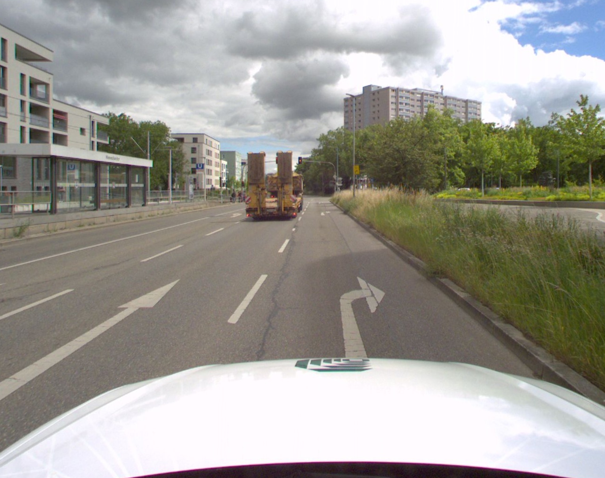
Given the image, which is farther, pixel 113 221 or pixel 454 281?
pixel 113 221

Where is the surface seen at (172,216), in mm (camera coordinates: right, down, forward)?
(-8605, -1614, 30928)

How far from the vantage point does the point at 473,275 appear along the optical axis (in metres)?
5.87

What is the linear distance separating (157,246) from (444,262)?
902cm

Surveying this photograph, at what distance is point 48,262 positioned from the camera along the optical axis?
35.7ft

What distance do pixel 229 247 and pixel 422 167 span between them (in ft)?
79.4

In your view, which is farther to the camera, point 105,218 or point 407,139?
point 407,139

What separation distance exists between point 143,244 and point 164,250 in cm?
184

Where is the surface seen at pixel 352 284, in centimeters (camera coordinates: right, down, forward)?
(83, 70, 732)

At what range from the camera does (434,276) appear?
285 inches

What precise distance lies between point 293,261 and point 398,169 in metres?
23.8

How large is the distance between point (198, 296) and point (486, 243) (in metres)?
4.43

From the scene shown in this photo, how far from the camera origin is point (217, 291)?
7.14 meters

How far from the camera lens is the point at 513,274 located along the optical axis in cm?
538

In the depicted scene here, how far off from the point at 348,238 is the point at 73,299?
869cm

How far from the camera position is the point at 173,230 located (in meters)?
19.4

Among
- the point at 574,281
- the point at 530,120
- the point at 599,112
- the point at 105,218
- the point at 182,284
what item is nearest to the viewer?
the point at 574,281

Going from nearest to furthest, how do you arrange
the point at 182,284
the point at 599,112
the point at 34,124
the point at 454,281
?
the point at 454,281 → the point at 182,284 → the point at 599,112 → the point at 34,124

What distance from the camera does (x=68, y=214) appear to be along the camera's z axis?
19.3 meters

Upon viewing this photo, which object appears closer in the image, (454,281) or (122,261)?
(454,281)

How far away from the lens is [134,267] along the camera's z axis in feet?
31.8

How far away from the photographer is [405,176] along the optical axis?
32.2 m

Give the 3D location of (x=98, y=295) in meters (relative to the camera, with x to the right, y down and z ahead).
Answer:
(-3.01, 0.80, 7.10)
